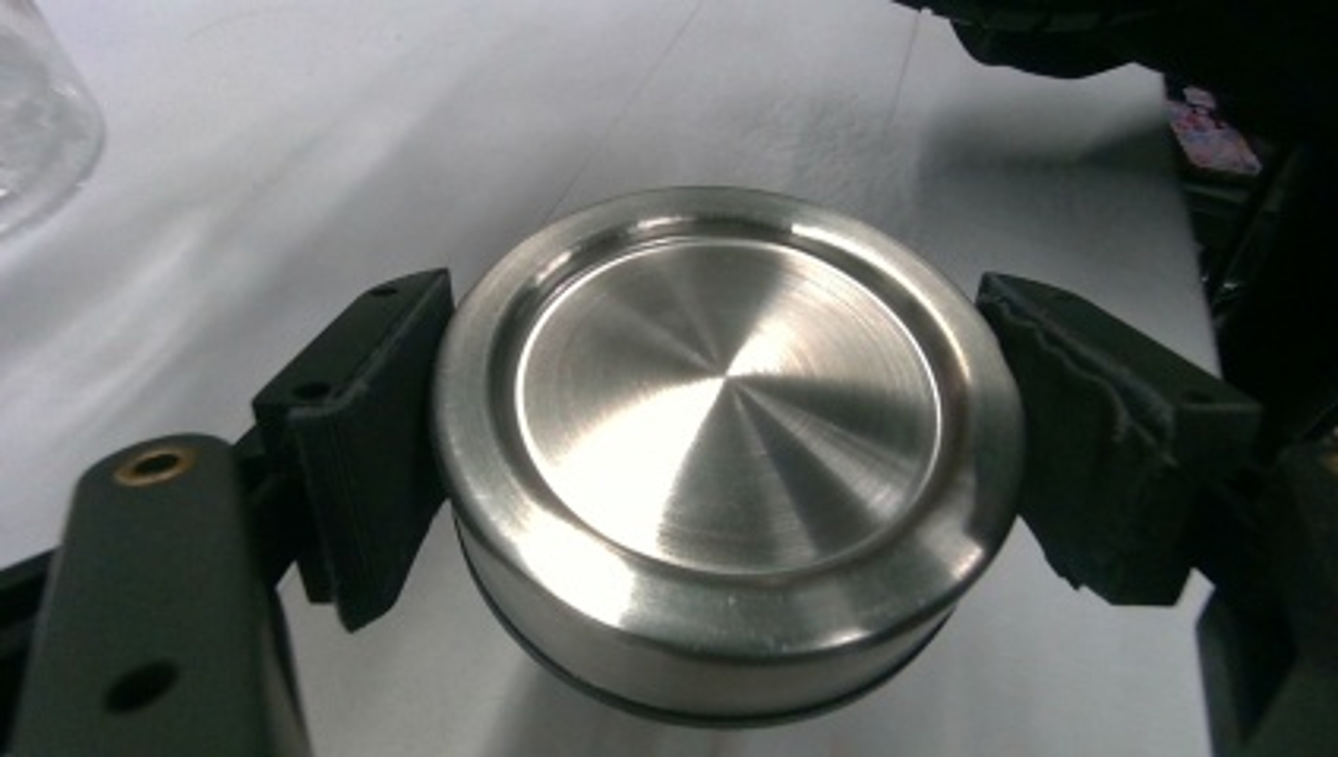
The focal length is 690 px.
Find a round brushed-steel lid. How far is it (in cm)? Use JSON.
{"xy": [730, 417], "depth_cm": 8.6}
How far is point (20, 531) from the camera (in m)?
0.143
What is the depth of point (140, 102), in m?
0.229
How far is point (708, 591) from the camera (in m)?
0.071
